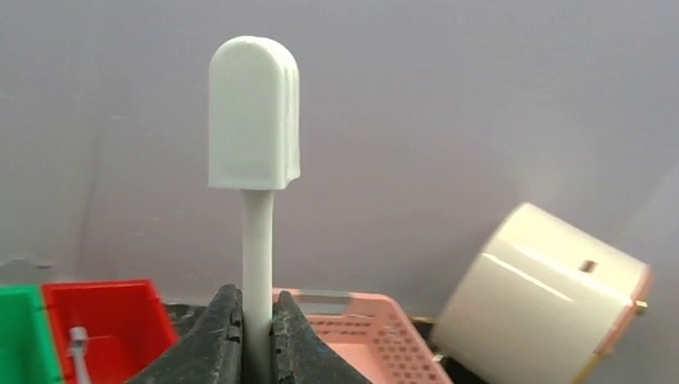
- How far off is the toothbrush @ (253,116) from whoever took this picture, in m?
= 0.098
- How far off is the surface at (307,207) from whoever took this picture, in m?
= 0.726
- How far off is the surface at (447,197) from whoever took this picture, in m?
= 0.808
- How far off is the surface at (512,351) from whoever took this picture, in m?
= 0.693
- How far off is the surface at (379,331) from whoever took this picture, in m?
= 0.762
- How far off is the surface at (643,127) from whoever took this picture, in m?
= 0.860
